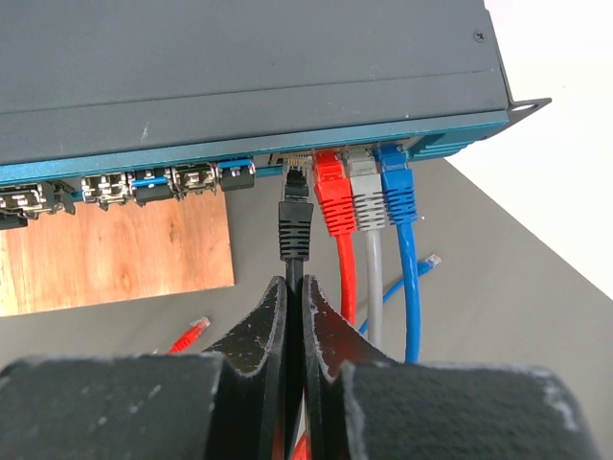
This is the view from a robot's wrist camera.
<question>Quick one: depth of the point at [94, 301] (centimeters)?</question>
<answer>37.4 centimetres.</answer>
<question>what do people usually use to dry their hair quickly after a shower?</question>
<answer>a hair dryer</answer>
<question>Could you work out the distance between the black moulded plug located at [295, 219] and the brown wooden board located at [115, 254] (centimeters)?</question>
<answer>31.0 centimetres.</answer>
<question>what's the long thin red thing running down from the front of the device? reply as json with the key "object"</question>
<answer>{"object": "network cable"}</answer>
<question>Need the farther of the brown wooden board located at [115, 254] and the black moulded plug located at [295, 219] from the camera.</question>
<answer>The brown wooden board.</answer>
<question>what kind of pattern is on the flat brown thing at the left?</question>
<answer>wood grain</answer>
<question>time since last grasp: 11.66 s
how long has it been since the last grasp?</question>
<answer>11.66 s</answer>
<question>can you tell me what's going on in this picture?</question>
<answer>a gripper is holding a black cable at a port on a dark grey network device, next to red, grey and blue cables that are already plugged in.</answer>
